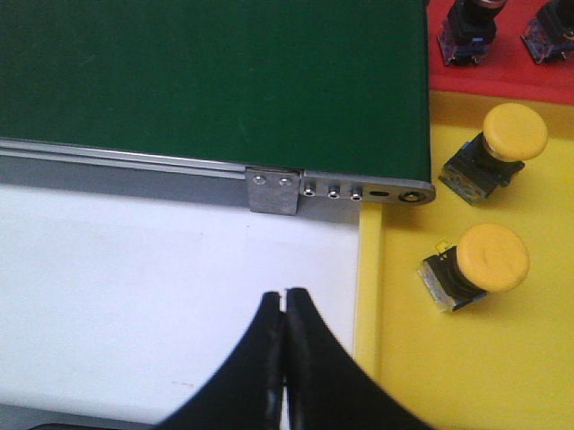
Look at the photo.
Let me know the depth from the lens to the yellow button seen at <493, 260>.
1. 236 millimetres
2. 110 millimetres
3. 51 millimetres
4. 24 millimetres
1. 236 millimetres
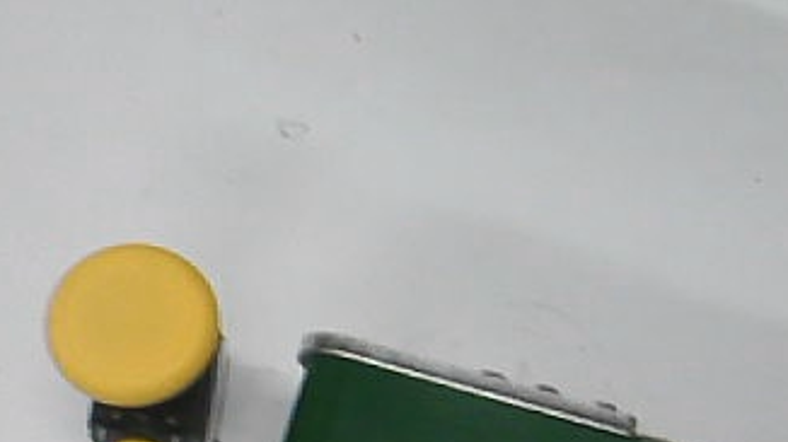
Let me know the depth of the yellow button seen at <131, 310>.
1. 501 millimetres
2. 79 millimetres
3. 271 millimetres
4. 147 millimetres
3. 271 millimetres
